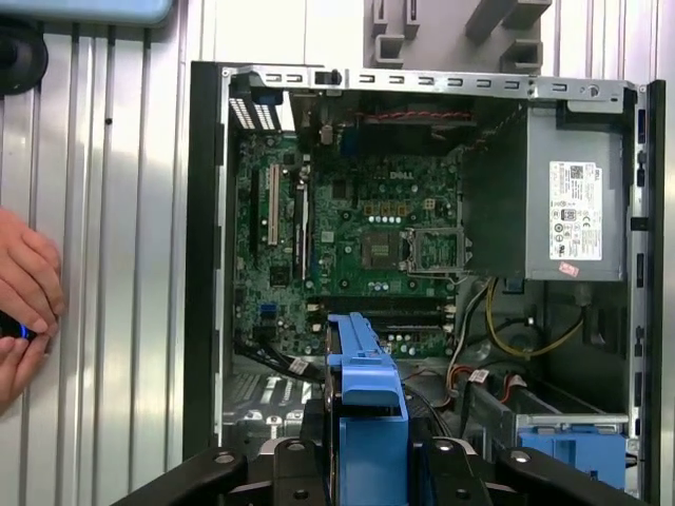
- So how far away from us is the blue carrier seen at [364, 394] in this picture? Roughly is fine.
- around 5 inches
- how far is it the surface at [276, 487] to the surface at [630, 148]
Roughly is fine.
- around 14 inches
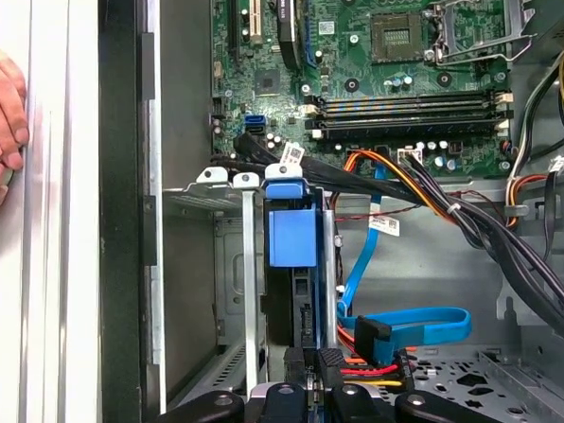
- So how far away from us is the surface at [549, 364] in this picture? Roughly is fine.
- around 10 inches
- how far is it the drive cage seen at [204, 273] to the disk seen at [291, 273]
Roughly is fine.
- around 6 inches
